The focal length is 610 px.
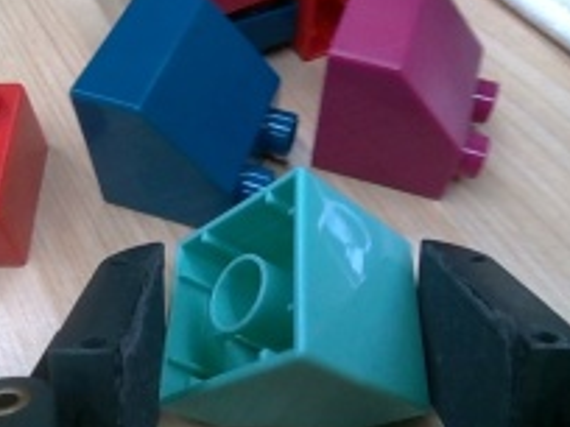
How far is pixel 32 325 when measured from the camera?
4.30 inches

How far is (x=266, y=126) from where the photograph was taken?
124mm

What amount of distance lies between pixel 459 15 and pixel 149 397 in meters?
0.096

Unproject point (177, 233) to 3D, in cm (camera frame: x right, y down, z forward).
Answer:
(-2.2, 0.4, 12.3)

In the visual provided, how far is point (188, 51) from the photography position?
10.9cm

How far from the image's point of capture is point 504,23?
0.539ft

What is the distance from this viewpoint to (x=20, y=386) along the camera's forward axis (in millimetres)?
63

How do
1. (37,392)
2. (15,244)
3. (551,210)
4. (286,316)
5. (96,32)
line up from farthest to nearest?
(96,32) > (551,210) > (15,244) > (286,316) > (37,392)

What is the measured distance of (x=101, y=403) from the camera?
0.212 feet

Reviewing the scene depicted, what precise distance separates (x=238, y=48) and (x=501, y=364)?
76mm

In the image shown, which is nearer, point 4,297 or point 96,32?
point 4,297

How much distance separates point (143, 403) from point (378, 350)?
3.1cm

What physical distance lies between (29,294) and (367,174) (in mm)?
73

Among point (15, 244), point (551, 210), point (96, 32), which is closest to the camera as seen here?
point (15, 244)

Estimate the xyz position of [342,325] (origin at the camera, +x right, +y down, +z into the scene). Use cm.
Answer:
(0.7, 1.4, 7.6)

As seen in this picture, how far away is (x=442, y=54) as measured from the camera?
0.119m

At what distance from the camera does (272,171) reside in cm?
12.1

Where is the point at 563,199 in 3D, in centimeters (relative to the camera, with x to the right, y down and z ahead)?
(5.9, -0.3, 13.3)

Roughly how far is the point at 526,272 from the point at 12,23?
5.39 inches

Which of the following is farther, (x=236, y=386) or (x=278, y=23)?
(x=278, y=23)

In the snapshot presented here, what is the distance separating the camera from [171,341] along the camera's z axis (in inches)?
3.58

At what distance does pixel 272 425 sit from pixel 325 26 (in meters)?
0.094

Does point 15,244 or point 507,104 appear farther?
point 507,104
